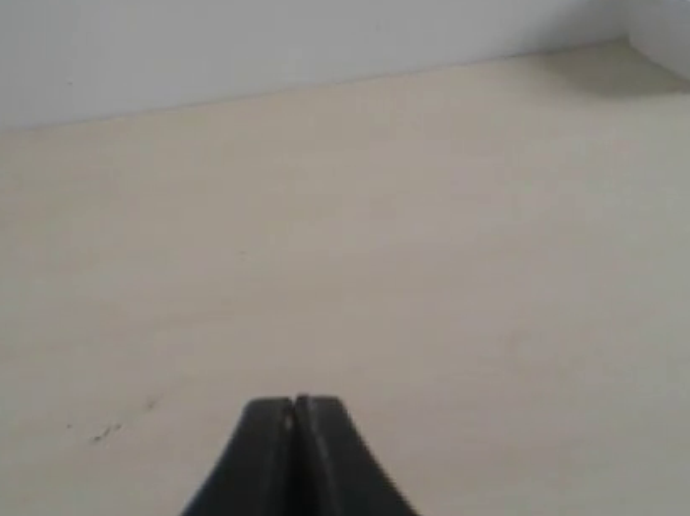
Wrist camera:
Query: Can you tell how far the point at (476, 466) is from the camera? Tell me briefly.
Result: The camera is 34.7 cm from the point at (476, 466).
Query: What is the range offset of the point at (559, 167) behind the point at (665, 467)? Tell me briefly.
Result: The point at (559, 167) is 21.5 cm farther back.
Query: quick check: the point at (547, 75) or the point at (687, 191) closer to cam? Tell me briefly.
Result: The point at (687, 191) is nearer.
